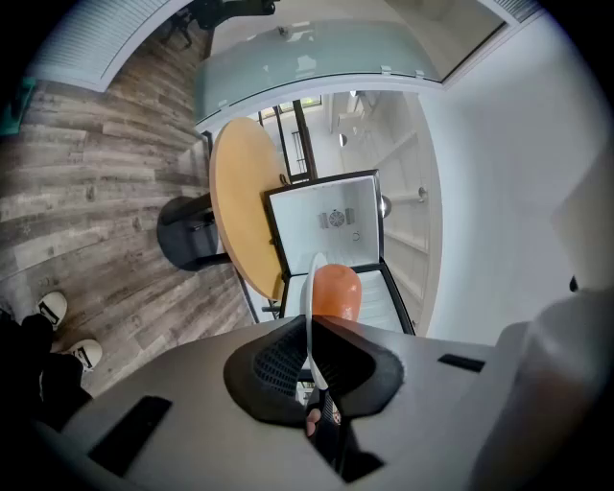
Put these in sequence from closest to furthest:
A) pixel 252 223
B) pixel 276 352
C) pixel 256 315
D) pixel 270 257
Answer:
pixel 276 352 → pixel 252 223 → pixel 270 257 → pixel 256 315

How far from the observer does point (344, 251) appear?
768 mm

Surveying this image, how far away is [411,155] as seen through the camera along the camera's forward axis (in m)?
2.531

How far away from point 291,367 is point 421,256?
3931mm

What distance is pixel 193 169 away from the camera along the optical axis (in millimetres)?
933

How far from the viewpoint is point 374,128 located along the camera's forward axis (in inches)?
134.63

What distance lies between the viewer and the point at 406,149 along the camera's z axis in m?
2.618

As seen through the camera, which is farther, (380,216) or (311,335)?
(380,216)

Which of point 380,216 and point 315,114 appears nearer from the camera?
point 380,216

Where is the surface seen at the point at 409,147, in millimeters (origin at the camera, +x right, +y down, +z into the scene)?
(2262, -2177, 2488)

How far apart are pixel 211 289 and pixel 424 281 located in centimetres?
400.9

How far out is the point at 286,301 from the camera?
0.496 m

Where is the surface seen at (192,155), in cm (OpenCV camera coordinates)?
(-96.9, -74.4, 91.1)

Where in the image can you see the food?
[336, 292]

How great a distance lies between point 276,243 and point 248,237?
0.183 m

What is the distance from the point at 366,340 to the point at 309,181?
542 millimetres

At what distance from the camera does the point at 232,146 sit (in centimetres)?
39.1

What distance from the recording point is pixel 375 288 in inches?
20.12
